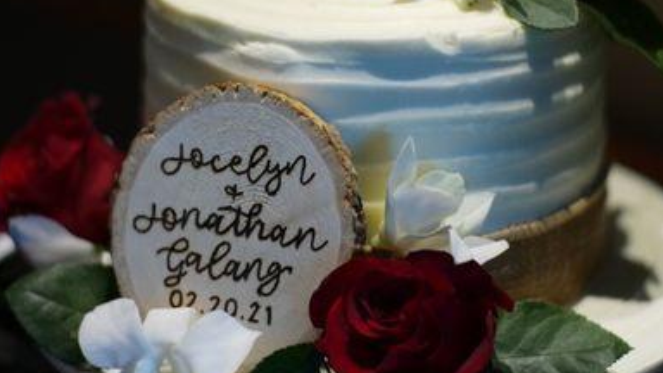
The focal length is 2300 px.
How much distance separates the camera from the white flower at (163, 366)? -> 72.7 cm.
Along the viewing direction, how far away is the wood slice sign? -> 73.3 cm.
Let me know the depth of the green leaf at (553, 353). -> 72.7 cm.
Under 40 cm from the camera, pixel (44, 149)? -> No.
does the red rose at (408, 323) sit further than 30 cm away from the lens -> Yes.
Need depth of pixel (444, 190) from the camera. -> 71.7 cm.
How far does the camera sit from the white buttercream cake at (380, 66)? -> 72.8 cm.
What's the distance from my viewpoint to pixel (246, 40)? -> 73.7 cm.
